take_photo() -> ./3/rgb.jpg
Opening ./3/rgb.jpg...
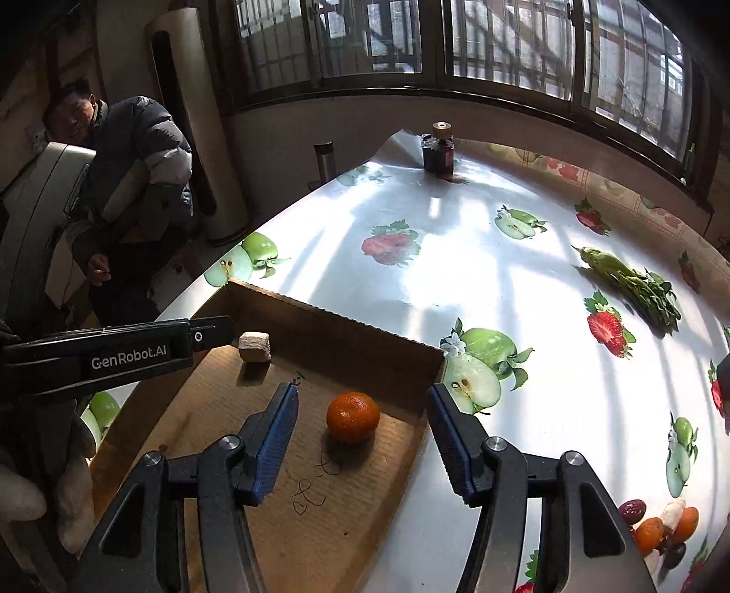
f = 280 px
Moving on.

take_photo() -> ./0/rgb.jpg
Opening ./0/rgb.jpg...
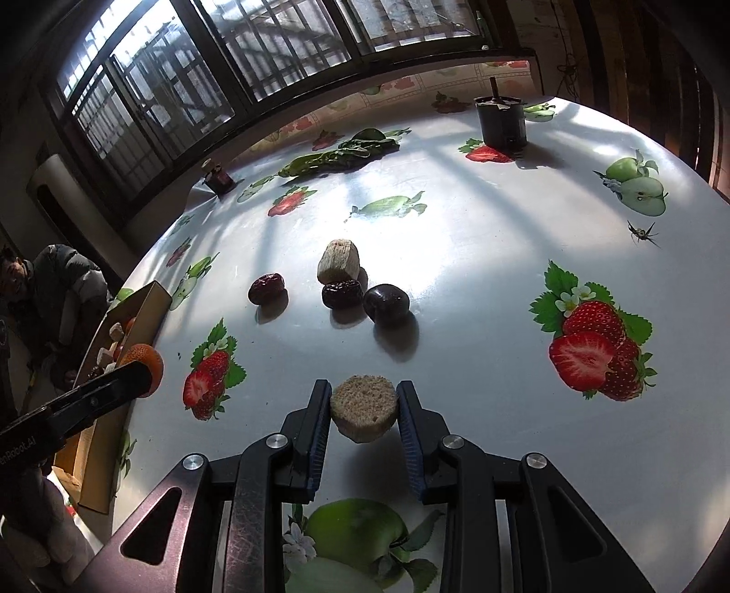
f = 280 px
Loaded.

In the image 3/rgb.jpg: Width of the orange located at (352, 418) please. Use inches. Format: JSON {"answer_in": 1.3}
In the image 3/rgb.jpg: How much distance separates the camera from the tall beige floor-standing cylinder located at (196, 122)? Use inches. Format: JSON {"answer_in": 44.6}
